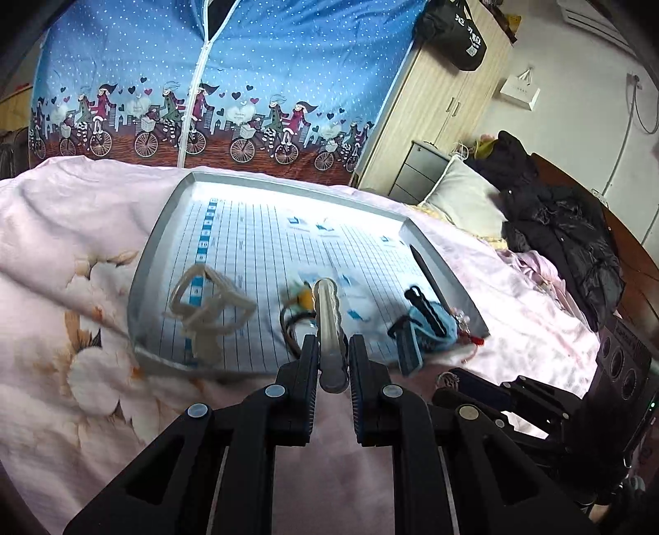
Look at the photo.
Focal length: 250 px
Ranking the spot at pixel (131, 246) and the spot at pixel (424, 203) by depth, the farther comes out as the spot at pixel (424, 203).
Measured from the camera, the spot at pixel (150, 381) is 0.121 m away.
The estimated depth of the spot at pixel (501, 139) from the camera is 0.886 m.
From the viewpoint of this photo, the spot at pixel (520, 164) is 0.822 m away.
The distance between the lens and the spot at pixel (398, 265) is 0.338 m.
The z-distance from the camera to the spot at pixel (304, 136) is 0.848 m.
